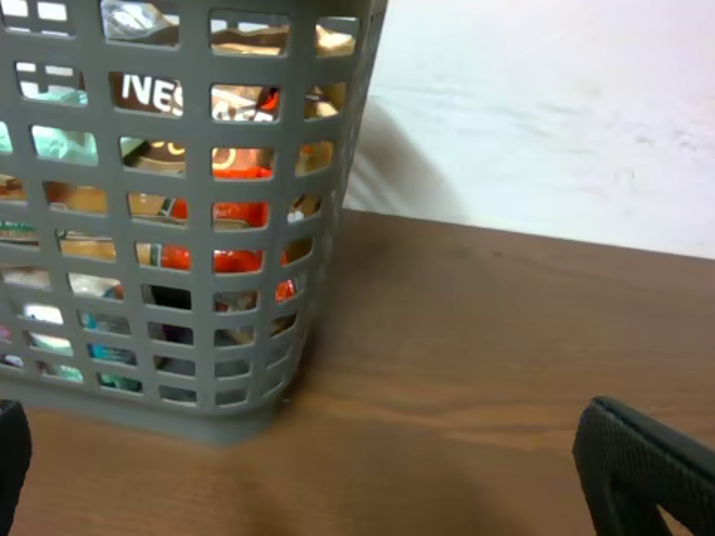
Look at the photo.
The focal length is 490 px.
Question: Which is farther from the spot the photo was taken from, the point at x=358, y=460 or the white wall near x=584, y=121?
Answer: the white wall near x=584, y=121

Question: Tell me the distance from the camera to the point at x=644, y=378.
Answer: 0.408 m

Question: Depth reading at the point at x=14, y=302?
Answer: 0.225 m

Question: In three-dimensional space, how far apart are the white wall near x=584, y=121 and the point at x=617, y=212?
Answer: 0.124 m

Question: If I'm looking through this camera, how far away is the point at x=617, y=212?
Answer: 0.618 m

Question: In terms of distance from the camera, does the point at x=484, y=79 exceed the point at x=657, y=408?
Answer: yes

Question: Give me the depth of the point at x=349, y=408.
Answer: 0.335 m

